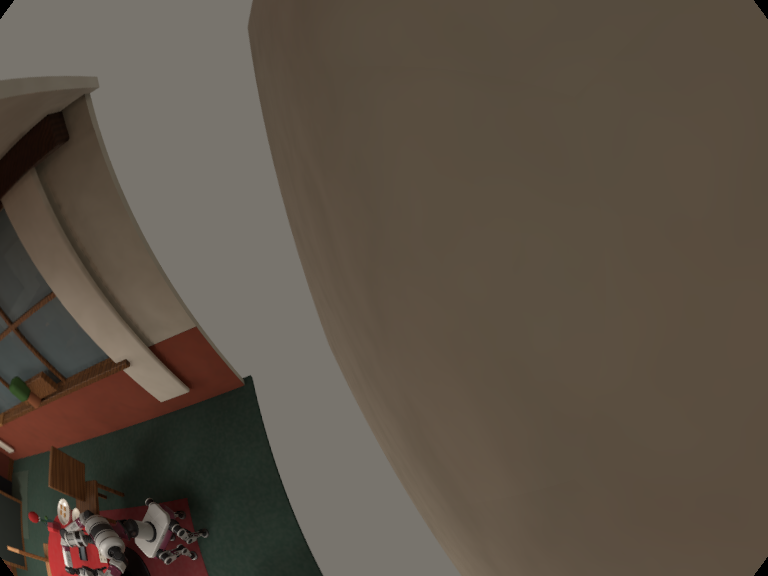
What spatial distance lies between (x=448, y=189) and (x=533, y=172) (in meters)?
0.083

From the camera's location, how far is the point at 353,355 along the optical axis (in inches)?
47.63

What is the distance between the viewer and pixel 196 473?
6.534 feet

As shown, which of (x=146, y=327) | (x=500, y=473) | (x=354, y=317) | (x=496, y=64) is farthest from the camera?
(x=146, y=327)

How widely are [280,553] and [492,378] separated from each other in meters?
2.699

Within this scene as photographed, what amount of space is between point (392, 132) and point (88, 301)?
2.500m

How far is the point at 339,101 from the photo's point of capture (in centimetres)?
32.2

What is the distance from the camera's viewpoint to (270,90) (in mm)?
863

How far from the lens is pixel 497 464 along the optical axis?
283mm

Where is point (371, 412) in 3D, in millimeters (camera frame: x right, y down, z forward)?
(-74, 739, 1566)

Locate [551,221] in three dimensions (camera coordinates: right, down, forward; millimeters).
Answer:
(89, -36, 130)

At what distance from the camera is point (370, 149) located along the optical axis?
0.299 metres

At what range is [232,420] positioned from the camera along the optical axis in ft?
8.121

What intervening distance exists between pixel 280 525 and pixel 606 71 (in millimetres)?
2888

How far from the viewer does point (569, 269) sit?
5.09 inches

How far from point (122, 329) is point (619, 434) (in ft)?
8.924

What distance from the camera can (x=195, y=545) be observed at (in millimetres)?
1410

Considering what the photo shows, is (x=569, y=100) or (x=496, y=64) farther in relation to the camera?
(x=496, y=64)

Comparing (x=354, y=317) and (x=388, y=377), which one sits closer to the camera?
(x=388, y=377)

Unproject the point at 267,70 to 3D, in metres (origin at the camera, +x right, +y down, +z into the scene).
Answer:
(-0.447, -0.834, 0.793)

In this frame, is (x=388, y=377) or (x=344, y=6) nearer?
(x=344, y=6)

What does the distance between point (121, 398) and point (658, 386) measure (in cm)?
379.0

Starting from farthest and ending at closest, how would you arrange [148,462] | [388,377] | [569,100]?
[148,462] → [388,377] → [569,100]
